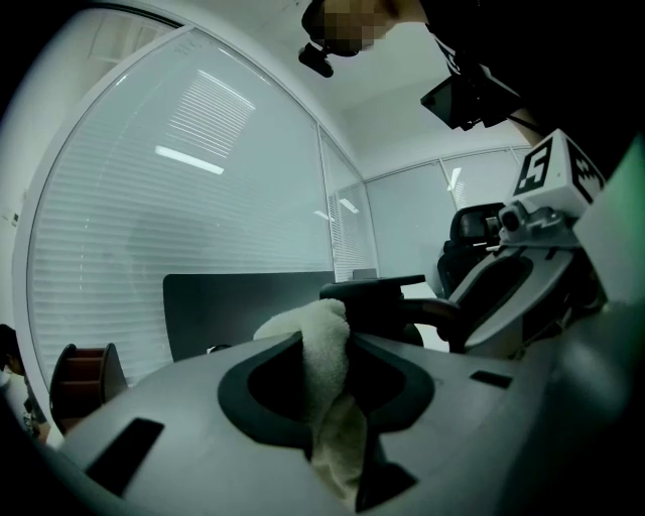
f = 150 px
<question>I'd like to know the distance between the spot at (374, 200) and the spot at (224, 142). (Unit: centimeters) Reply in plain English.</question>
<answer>The distance separating the spot at (374, 200) and the spot at (224, 142) is roughly 183.5cm.</answer>
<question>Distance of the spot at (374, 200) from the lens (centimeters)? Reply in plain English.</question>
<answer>The camera's distance to the spot at (374, 200) comes out to 188.9cm.</answer>
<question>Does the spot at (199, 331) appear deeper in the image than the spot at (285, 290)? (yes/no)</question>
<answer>No</answer>
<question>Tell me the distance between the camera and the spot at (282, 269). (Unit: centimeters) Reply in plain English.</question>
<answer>Seen from the camera, the spot at (282, 269) lies at a depth of 61.5cm.</answer>
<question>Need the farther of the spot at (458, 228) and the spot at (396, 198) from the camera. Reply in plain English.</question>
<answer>Ranking the spot at (458, 228) and the spot at (396, 198) by depth, the farther comes out as the spot at (396, 198).</answer>
